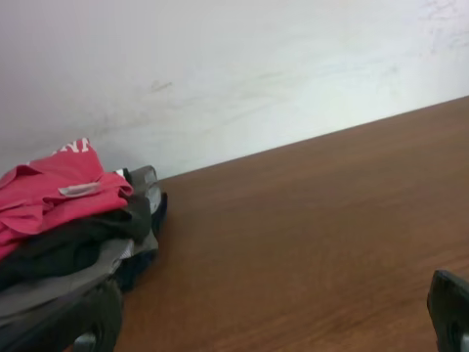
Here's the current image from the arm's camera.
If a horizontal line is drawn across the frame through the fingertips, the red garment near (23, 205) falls above it.
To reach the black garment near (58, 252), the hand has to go left.
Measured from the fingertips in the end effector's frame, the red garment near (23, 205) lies 26 centimeters left, 10 centimeters down and 20 centimeters forward.
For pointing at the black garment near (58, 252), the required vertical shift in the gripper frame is down.
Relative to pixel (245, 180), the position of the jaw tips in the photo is lower.
